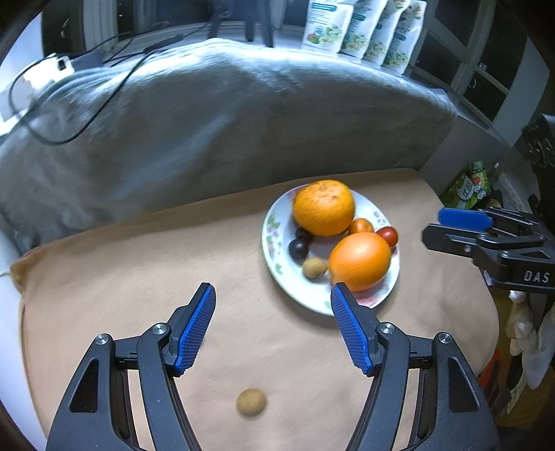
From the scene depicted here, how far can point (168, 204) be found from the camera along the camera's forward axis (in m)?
0.230

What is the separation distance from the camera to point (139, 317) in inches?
7.41

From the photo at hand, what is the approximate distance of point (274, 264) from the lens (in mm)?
214

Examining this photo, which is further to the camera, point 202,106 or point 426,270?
point 426,270

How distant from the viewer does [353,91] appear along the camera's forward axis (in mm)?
191

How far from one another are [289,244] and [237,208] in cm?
8.3

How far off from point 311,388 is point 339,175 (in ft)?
0.972

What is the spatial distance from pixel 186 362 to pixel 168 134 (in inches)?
7.35

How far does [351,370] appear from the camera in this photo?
0.183 metres

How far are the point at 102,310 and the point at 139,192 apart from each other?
149 mm

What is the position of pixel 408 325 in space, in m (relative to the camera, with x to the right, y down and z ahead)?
(0.176, 0.122, 0.212)

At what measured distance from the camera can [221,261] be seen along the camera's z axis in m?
0.236

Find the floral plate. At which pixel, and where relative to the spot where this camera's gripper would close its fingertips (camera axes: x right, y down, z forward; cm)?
(278, 243), offset (0.8, -2.1, 10.5)

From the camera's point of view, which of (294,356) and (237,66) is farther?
(294,356)

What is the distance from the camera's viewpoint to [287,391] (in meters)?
0.169

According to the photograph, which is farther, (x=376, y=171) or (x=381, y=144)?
(x=376, y=171)

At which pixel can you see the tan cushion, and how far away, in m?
(139, 278), 0.211 m

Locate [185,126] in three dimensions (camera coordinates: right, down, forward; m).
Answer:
(-0.079, -0.097, 0.169)

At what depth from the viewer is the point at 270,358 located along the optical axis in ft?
0.614
